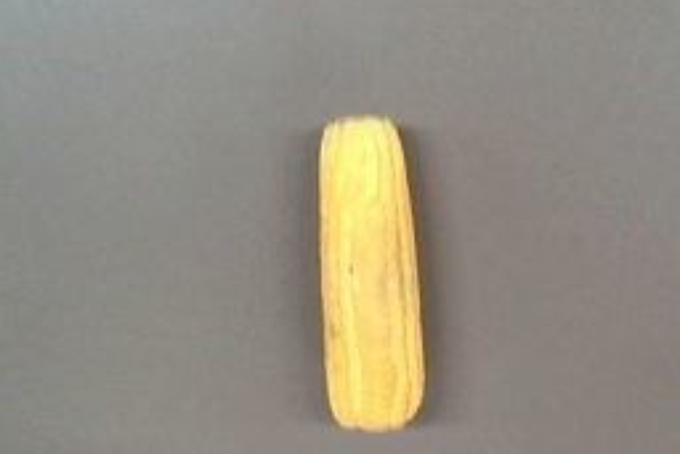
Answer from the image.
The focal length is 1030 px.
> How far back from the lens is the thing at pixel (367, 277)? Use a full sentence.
The distance from the camera to the thing at pixel (367, 277) is 49.5 cm.
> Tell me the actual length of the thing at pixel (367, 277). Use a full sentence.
End to end, the thing at pixel (367, 277) spans about 15.6 cm.
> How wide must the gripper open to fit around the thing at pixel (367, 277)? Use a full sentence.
The breadth of the thing at pixel (367, 277) is about 5.0 cm.
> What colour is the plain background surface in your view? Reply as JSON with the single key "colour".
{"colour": "grey"}
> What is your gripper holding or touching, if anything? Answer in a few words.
Nothing visible; no gripper in view
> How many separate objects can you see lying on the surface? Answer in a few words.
One
